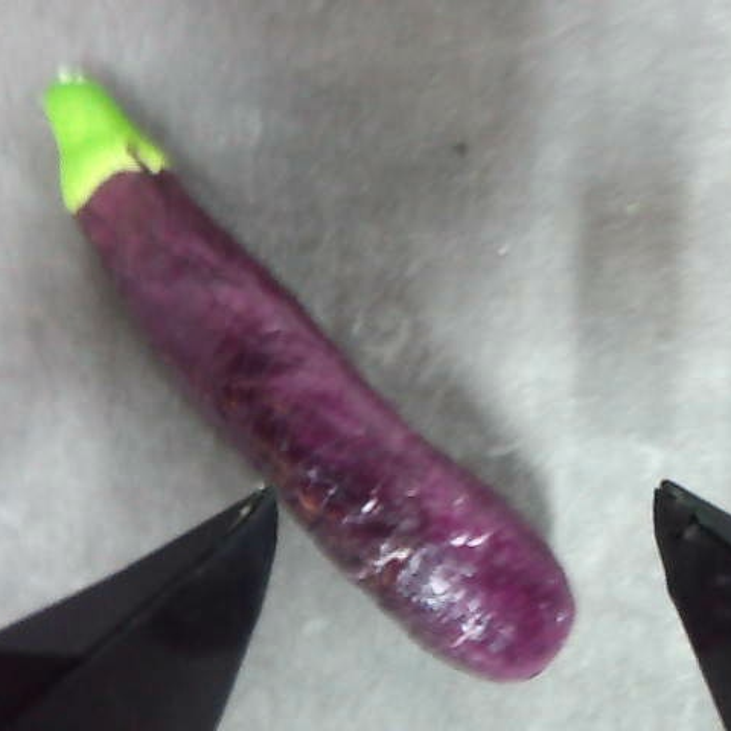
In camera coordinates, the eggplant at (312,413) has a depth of 14.9 centimeters.
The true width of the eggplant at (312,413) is 3.0 centimeters.
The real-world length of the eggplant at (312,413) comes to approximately 15.7 centimeters.
